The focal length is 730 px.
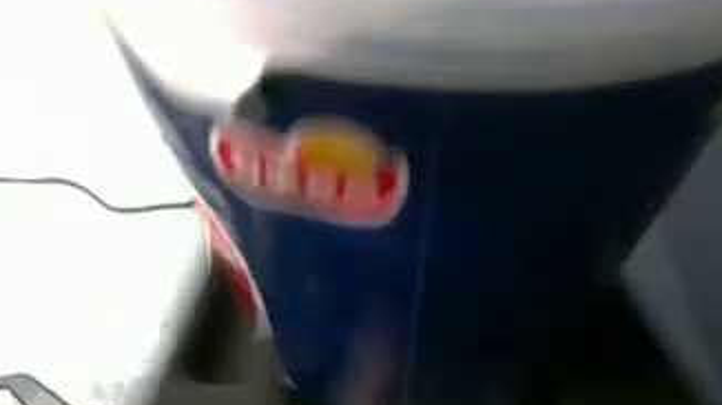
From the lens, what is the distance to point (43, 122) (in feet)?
4.436

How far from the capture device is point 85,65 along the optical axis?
1.423m

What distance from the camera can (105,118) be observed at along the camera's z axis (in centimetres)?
135.5

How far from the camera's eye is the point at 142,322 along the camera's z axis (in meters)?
1.154

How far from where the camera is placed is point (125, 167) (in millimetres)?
1297

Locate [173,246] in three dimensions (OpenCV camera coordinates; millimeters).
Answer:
(-313, 75, 1214)

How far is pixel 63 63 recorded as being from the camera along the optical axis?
142.8cm

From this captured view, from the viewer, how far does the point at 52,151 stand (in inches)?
51.90

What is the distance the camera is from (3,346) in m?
1.124

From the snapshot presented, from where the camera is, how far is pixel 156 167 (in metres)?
1.294
